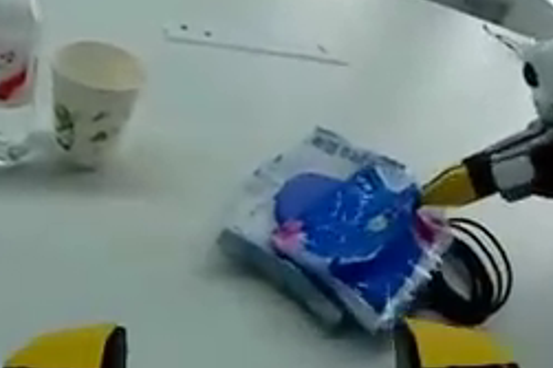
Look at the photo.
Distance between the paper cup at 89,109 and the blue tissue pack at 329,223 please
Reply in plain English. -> Just about 19.8 centimeters.
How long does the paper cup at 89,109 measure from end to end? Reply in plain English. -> 9.4 centimeters end to end.
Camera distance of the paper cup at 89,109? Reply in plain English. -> I'd say 31.0 centimeters.
